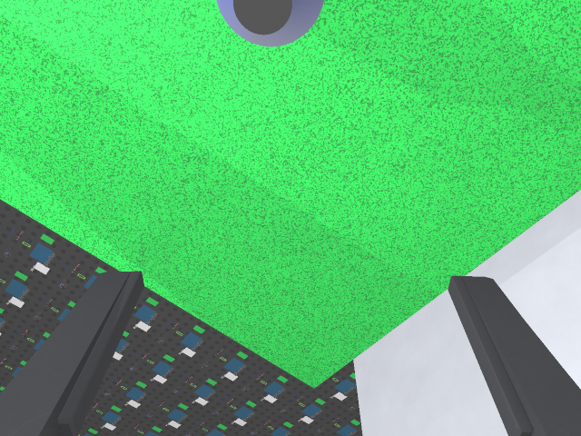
- Which one is more in the foreground, the surface at 484,139 or the surface at 571,238?
- The surface at 484,139.
- Let me know the depth of the surface at 573,70.
- 47.3 cm.
- Tell me: the surface at 294,270 or the surface at 418,57, which is nearer the camera?
- The surface at 418,57.
- how far away is the surface at 290,133 from the camera in this shot
- 51.2 cm.
- How far is the surface at 473,17 from me, looking through this camera?
- 44.9 cm.
- If I drew a straight line from the surface at 418,57 to the surface at 473,17, how long would it be?
- 5.9 cm.
- Please give distance of the surface at 571,238 from the surface at 290,133.
- 42.3 cm.
